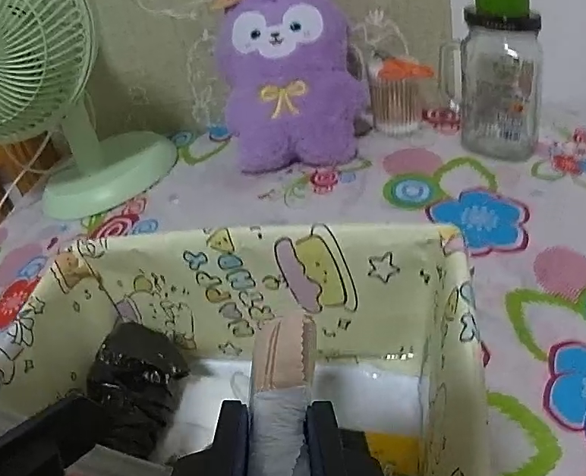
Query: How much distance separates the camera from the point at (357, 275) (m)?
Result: 0.205 m from the camera.
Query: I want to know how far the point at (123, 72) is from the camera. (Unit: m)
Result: 0.558 m from the camera.
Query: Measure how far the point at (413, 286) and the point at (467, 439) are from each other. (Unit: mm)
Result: approx 94 mm
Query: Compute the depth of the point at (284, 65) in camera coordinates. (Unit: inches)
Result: I'd estimate 16.6 in.
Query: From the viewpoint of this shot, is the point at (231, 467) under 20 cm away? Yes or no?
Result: Yes.
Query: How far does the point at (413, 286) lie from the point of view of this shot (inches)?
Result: The point at (413, 286) sits about 8.0 in away.
